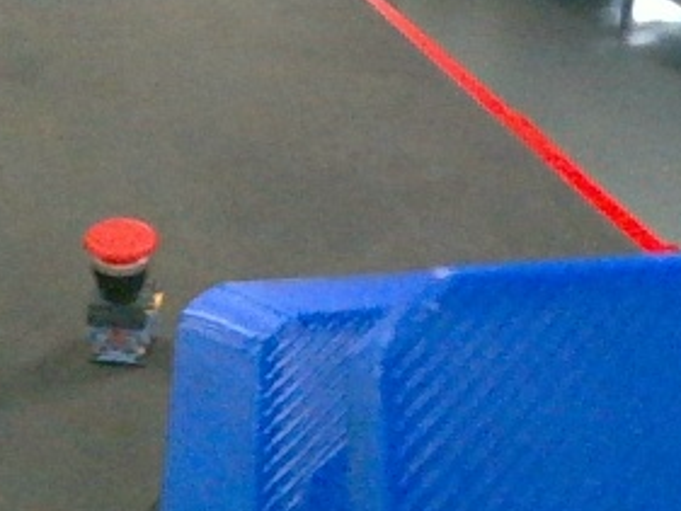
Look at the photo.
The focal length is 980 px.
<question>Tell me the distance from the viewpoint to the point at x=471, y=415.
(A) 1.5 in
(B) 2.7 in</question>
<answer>B</answer>
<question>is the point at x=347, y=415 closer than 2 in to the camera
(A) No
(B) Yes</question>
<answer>A</answer>
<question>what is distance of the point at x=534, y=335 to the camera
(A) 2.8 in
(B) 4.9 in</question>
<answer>A</answer>
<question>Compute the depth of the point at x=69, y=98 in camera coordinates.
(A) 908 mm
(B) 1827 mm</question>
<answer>A</answer>
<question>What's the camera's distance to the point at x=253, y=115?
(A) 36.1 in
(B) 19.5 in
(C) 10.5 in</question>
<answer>A</answer>
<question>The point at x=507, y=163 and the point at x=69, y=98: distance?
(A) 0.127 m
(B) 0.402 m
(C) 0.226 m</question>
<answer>B</answer>
